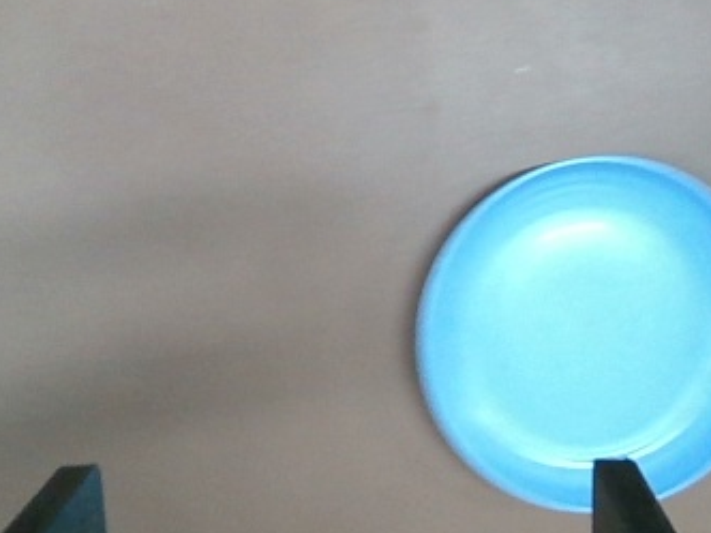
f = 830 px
Question: Can you see the light-blue plate? True or false?
Answer: True

Question: Let me know the depth of the spot at (540, 409).
Answer: Around 0.477 m

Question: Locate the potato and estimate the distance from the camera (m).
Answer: Not in view

